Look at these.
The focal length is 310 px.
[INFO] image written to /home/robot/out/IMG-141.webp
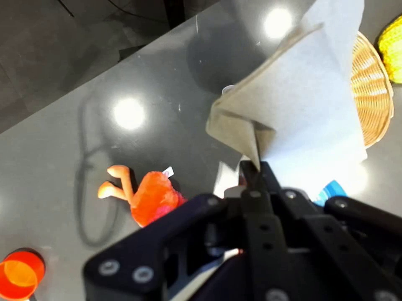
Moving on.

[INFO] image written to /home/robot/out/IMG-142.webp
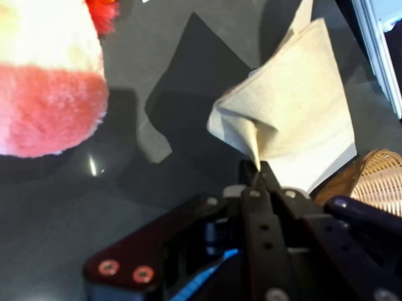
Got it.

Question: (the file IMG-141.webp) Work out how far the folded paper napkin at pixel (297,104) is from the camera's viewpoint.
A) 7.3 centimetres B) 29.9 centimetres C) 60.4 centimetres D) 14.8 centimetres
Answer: D)

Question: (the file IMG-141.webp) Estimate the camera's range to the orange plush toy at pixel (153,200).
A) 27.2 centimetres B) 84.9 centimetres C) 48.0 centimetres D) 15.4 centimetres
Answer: C)

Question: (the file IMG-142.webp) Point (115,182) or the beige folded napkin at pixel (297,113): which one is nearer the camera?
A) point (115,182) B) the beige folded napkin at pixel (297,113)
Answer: B)

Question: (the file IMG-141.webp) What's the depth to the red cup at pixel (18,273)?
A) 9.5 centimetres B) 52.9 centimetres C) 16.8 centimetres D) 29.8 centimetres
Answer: B)

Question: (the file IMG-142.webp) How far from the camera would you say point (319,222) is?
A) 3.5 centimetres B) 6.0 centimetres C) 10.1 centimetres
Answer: C)

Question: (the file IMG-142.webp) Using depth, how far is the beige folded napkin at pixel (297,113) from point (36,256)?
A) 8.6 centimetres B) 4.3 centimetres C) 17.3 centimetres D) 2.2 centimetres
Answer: C)

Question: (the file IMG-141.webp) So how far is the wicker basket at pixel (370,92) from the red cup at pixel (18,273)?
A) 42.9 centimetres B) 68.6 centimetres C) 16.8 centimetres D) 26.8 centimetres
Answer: B)

